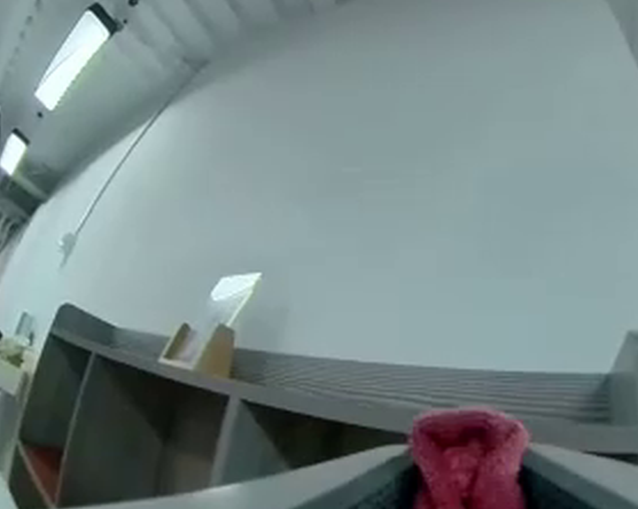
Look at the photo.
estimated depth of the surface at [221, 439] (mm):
240
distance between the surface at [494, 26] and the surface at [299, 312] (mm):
702
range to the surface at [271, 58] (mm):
1276
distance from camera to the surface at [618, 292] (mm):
228
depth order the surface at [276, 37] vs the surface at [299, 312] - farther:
surface at [276, 37]
